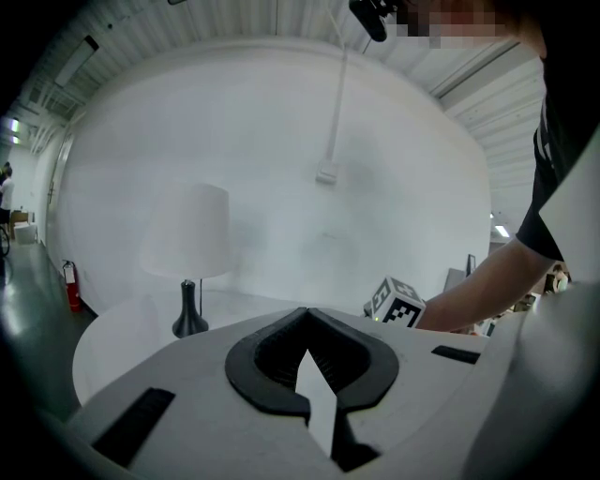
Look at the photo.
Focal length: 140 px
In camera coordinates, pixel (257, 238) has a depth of 22.1 inches.
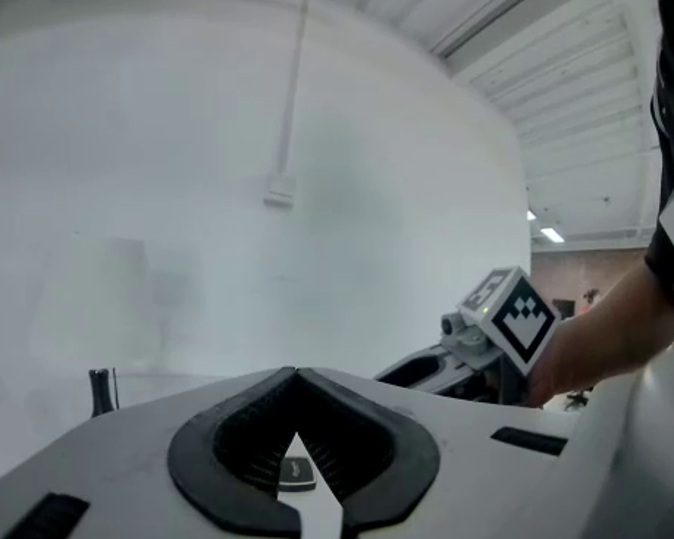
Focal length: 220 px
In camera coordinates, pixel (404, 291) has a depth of 34.5 inches.
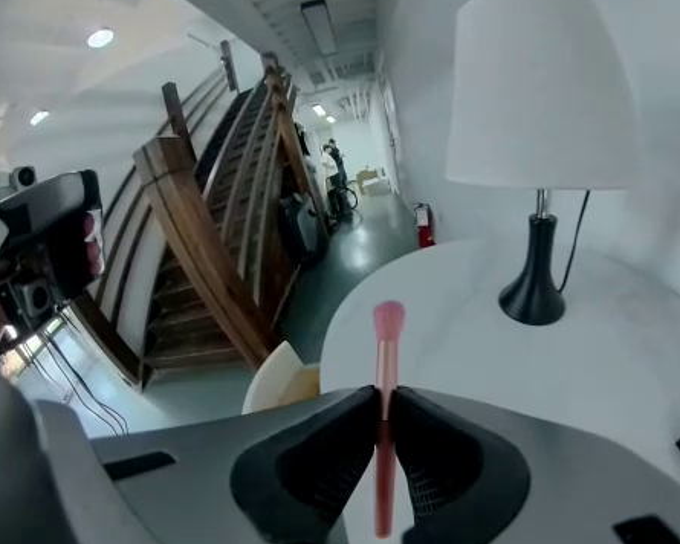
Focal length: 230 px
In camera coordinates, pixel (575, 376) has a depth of 6.1 inches.
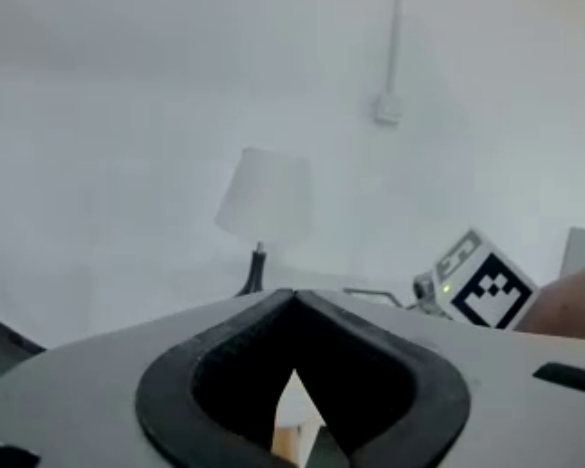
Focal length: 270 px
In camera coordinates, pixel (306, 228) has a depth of 22.7 inches.
